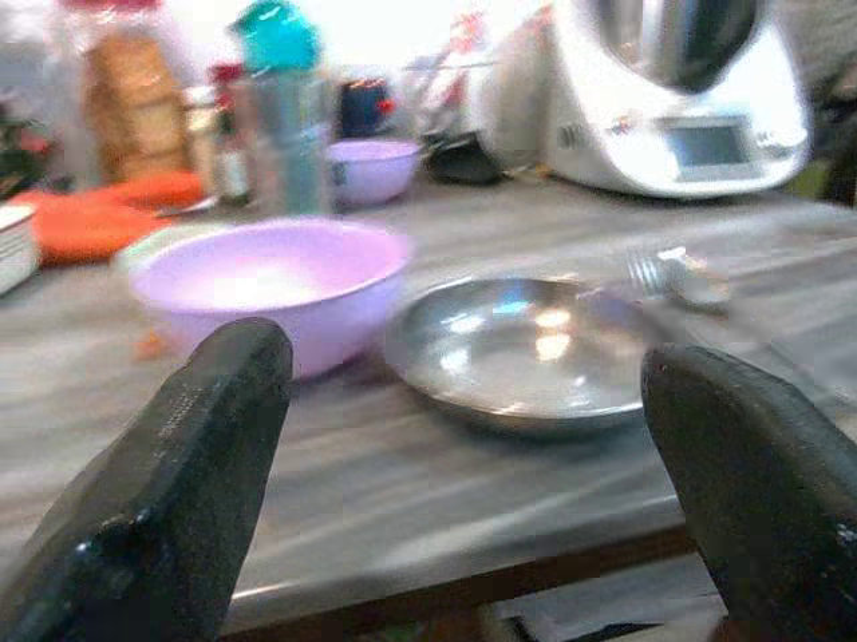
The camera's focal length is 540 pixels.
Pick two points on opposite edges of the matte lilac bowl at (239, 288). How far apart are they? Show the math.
Physical span ≈ 13.6 cm
Opposite edges: (131, 274), (392, 308)
Span in pixels = √((392 − 131)² + (308 − 274)²) = 263 px
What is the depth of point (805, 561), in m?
0.061
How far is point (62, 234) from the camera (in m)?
0.472
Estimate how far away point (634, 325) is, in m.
0.310
